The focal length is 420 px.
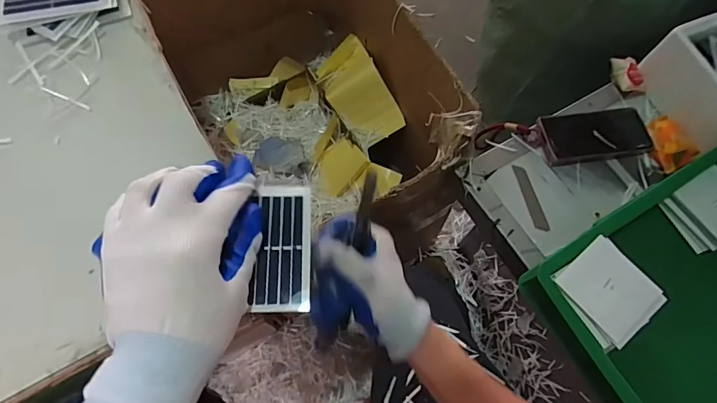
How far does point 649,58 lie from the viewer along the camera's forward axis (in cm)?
63.7

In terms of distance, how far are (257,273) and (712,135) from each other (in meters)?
0.634

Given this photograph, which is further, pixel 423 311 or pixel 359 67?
pixel 359 67

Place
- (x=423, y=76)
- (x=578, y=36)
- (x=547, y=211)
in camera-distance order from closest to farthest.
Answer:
(x=547, y=211) → (x=423, y=76) → (x=578, y=36)

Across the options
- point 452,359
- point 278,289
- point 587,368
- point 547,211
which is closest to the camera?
point 278,289

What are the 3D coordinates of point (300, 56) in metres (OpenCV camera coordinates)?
(-0.145, -0.362, 1.039)

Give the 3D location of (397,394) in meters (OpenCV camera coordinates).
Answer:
(0.043, 0.211, 0.457)

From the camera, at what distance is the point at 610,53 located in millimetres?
740

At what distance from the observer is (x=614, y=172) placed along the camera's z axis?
610 millimetres

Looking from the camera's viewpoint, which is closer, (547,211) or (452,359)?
(452,359)

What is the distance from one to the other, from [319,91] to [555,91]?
501 millimetres

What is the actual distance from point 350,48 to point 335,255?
687 mm

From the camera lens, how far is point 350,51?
35.69 inches

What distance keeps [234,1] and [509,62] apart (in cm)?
61.2

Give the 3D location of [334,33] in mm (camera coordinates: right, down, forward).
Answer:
(-57, -399, 988)

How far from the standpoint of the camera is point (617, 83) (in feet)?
2.142

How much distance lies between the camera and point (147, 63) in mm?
355

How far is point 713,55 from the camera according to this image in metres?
0.581

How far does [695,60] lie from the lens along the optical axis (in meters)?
0.583

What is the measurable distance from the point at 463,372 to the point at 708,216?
1.527 feet

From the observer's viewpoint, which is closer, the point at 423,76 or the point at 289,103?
the point at 423,76

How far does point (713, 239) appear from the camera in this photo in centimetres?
54.3

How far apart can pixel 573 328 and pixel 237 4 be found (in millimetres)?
789
